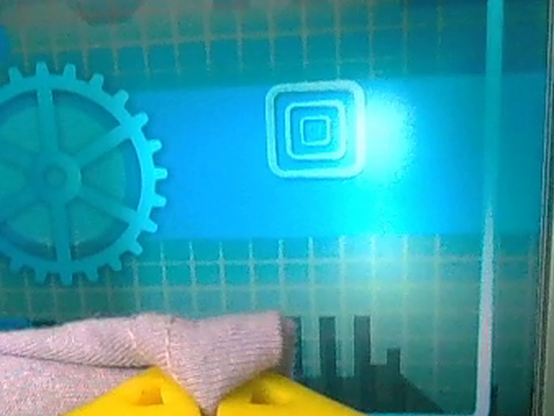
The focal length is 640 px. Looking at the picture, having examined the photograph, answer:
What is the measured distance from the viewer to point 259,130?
2.505 feet

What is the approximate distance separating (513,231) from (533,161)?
86 millimetres

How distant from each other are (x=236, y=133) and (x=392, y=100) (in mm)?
184

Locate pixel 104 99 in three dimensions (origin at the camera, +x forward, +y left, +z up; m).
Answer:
(0.755, 0.210, 0.132)

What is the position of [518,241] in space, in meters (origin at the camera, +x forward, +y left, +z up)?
(0.796, -0.282, -0.038)

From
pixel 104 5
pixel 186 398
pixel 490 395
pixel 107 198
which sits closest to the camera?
pixel 186 398

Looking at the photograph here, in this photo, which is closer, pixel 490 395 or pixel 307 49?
pixel 307 49

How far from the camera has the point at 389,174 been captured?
77.7 centimetres

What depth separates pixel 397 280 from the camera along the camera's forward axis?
816 mm

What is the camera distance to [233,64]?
2.432 ft

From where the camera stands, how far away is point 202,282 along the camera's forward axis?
822 millimetres

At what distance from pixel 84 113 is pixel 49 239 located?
0.17m

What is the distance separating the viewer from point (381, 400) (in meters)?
0.86

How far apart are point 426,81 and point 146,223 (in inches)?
14.81

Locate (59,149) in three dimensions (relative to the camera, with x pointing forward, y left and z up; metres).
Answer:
(0.774, 0.271, 0.072)

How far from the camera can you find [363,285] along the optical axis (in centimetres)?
81.8

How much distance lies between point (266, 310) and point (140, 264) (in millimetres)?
171

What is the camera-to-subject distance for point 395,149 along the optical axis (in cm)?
76.8

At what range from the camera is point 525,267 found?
0.81 meters

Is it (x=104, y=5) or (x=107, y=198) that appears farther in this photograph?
(x=107, y=198)

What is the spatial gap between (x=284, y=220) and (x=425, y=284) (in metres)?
0.19

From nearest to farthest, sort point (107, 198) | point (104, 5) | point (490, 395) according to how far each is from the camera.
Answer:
1. point (104, 5)
2. point (107, 198)
3. point (490, 395)
